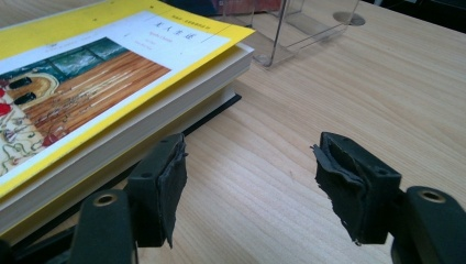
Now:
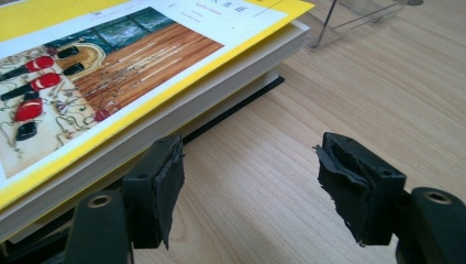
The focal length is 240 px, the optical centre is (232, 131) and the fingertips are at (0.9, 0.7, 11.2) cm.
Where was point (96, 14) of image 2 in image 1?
[51, 46]
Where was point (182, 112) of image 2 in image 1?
[131, 134]
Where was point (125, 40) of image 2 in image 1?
[80, 68]
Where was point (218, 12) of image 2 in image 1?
[169, 40]
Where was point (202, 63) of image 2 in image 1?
[149, 87]
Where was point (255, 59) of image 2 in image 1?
[201, 81]
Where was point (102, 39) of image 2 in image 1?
[57, 68]
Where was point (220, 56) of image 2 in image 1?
[166, 80]
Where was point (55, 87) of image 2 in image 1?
[4, 117]
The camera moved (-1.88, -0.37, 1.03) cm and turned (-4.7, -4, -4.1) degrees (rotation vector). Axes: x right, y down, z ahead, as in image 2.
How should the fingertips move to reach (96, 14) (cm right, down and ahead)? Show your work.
Match in image 1: (51, 46)
Lens distortion: small
With the camera's turn undone = (51, 46) rotated by (4.7, 4, 4.1) degrees = (77, 16)
Parallax in x = 77 − 96 = -19 px
Pixels from centre = 77 − 232 = -155 px
Depth = (focal length × move right − pixels from centre × move ahead) ÷ parallax = (240 × (-1.88) − (-155) × 1.03) ÷ (-19) = (-451.2 − (-159.65)) ÷ (-19) = -291.55 ÷ (-19) = 15.3 cm
Right of the camera ≈ -8.8 cm
Down from the camera ≈ -7.6 cm
Offset = (right, down, depth) − fingertips = (-8.8, -7.6, 15.3) − (0.9, 0.7, 11.2) = (-9.7, -8.3, 4.1) cm
Would closing now pinch that exact spot? no
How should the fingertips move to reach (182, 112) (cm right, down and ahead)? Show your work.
Match in image 1: (131, 134)
Lens distortion: small
With the camera's turn undone = (131, 134) rotated by (4.7, 4, 4.1) degrees = (151, 108)
Parallax in x = 151 − 182 = -31 px
Pixels from centre = 151 − 232 = -81 px
Depth = (focal length × move right − pixels from centre × move ahead) ÷ parallax = (240 × (-1.88) − (-81) × 1.03) ÷ (-31) = (-451.2 − (-83.43)) ÷ (-31) = -367.77 ÷ (-31) = 11.9 cm
Right of the camera = (x − centre x) × depth ÷ focal length = (182 − 232) × 11.9 ÷ 240 = -2.5 cm
Down from the camera = (y − centre y) × depth ÷ focal length = (112 − 131) × 11.9 ÷ 240 = -0.9 cm
Offset = (right, down, depth) − fingertips = (-2.5, -0.9, 11.9) − (0.9, 0.7, 11.2) = (-3.4, -1.6, 0.7) cm
Would closing now pinch that exact spot? maybe
